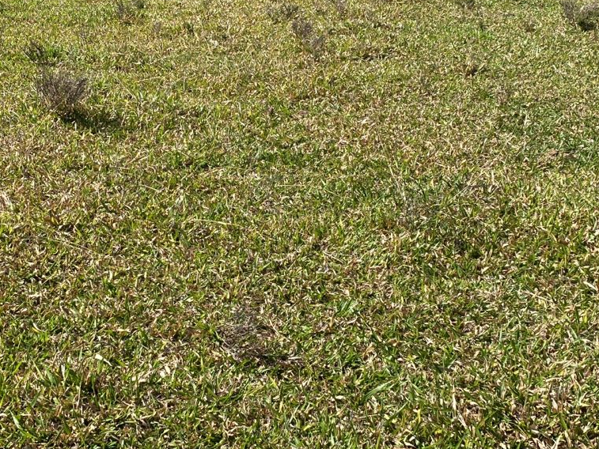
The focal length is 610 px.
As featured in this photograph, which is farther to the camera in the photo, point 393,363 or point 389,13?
point 389,13

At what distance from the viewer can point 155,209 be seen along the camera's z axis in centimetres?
457

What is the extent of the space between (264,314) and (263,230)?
0.93 meters

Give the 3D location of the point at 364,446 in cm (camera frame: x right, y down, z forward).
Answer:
(29, 100, 277)

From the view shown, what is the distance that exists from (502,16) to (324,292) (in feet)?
30.5

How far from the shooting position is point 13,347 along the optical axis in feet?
10.7

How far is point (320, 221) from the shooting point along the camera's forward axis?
4466 mm

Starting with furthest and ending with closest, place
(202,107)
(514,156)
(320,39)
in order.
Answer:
(320,39), (202,107), (514,156)

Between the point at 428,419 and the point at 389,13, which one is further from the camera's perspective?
the point at 389,13

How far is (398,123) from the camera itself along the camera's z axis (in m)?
6.23

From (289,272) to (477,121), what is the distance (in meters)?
3.29

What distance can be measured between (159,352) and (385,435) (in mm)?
1266

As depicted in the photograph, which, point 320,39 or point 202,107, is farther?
point 320,39

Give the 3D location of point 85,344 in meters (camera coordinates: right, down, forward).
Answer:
(-1.18, 0.66, 3.31)

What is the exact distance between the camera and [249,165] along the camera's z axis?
5.32 meters

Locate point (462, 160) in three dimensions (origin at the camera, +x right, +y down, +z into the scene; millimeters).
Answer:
(1398, -549, 5403)

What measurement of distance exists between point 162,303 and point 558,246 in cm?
262

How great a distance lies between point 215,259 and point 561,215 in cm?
250

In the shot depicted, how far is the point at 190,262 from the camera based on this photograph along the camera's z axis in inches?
157

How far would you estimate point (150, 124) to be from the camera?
6049 mm

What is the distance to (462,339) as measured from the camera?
341cm

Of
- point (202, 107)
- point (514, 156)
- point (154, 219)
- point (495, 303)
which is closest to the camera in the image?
point (495, 303)

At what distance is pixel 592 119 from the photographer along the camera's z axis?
6348 millimetres
